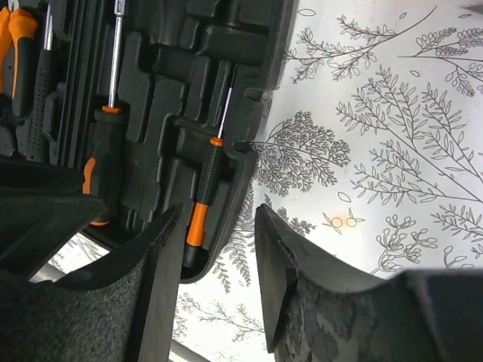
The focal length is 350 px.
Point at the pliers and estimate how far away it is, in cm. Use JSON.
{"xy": [16, 26], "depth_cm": 30.1}
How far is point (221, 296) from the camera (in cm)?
27.5
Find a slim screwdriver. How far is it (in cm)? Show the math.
Location: (214, 156)
Opposite edges: (188, 266), (236, 67)
Span in pixels = sqrt((236 - 188)^2 + (266 - 67)^2) = 205 px
Real span: about 14.0 cm
Distance from the camera = focal length * real span / span in pixels = 350 * 14.0 / 205 = 23.9 cm
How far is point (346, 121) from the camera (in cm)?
21.9
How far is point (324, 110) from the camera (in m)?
0.23
